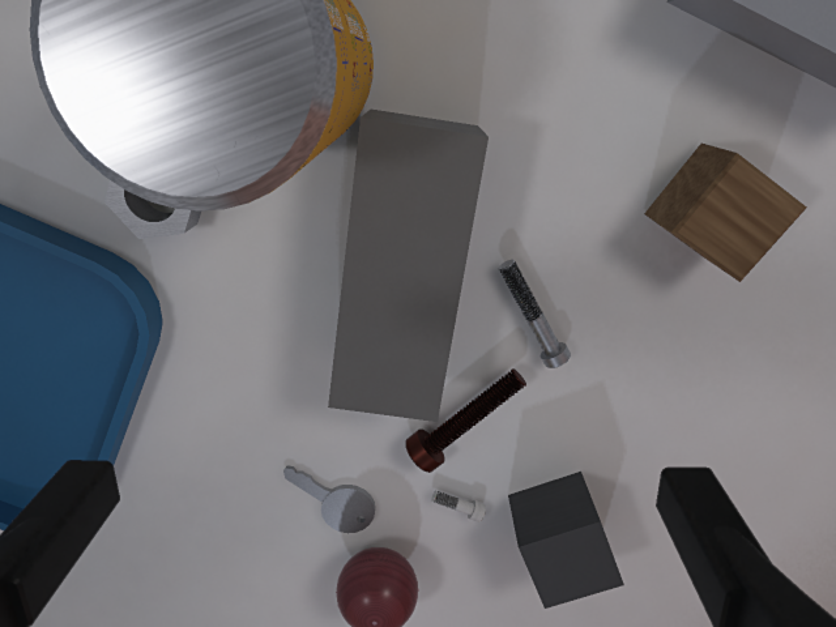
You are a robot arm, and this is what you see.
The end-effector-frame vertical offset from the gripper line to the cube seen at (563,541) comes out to twelve centimetres down.
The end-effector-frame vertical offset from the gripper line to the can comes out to seven centimetres up.
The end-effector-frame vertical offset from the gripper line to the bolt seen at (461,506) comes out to thirteen centimetres down.
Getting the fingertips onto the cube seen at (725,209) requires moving eleven centimetres right, two centimetres up and thirteen centimetres forward.
